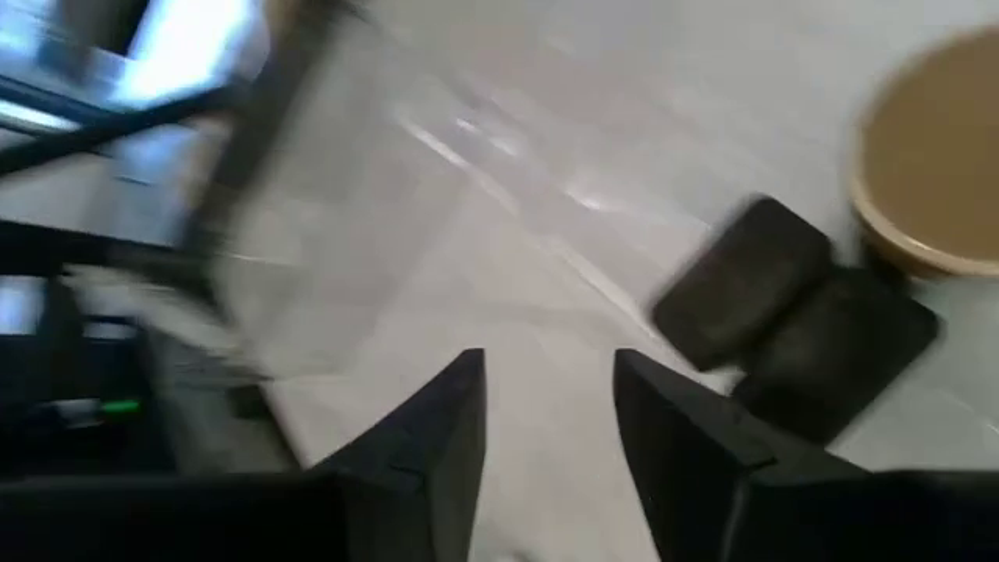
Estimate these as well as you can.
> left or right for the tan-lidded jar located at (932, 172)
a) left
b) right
b) right
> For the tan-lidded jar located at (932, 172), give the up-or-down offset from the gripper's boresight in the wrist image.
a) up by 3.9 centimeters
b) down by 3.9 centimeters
a) up by 3.9 centimeters
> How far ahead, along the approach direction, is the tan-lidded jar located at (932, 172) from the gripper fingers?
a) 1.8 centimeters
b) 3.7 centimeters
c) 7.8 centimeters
a) 1.8 centimeters
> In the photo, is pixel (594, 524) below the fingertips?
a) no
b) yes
b) yes
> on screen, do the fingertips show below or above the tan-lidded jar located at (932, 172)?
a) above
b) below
b) below
